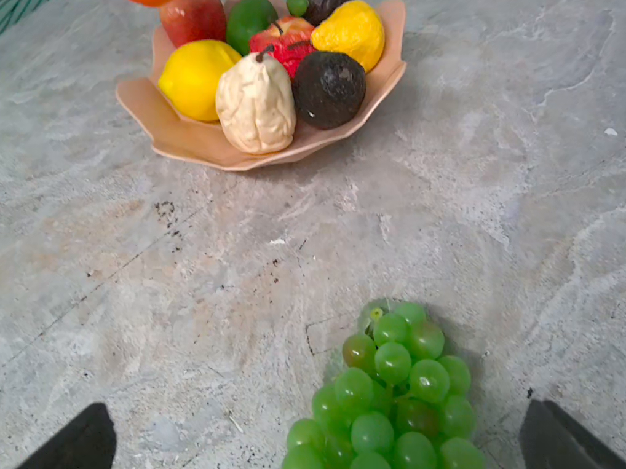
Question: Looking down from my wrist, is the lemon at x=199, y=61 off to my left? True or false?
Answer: True.

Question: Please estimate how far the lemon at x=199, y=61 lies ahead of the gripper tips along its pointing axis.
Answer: 29.2 cm.

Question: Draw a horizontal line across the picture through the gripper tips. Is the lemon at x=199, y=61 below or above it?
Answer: Above.

